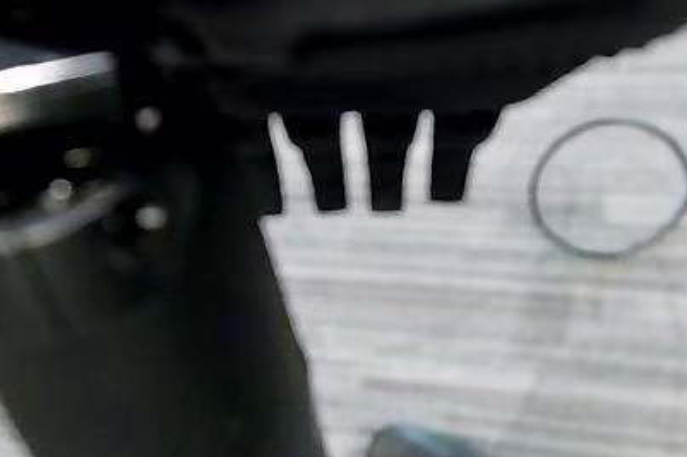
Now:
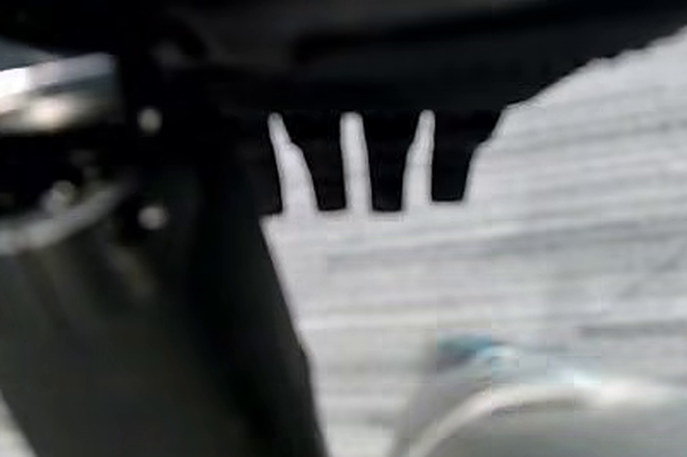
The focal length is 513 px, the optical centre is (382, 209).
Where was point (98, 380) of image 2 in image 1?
on the gripper
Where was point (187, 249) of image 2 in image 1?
on the gripper
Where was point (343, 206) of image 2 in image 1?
on the gripper
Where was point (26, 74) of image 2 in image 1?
moved
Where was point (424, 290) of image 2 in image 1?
hidden
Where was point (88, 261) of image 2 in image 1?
on the gripper
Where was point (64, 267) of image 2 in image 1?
on the gripper
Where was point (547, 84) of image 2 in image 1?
on the gripper
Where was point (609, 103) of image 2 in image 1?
hidden
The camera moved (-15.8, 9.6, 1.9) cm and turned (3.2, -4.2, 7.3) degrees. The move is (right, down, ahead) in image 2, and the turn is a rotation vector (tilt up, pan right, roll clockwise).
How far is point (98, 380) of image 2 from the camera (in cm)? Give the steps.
Match in image 1: it moves with the camera, so can't triangulate
Estimated depth ~ 6.4 cm
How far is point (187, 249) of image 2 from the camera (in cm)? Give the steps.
Match in image 1: it moves with the camera, so can't triangulate
Estimated depth ~ 6.3 cm
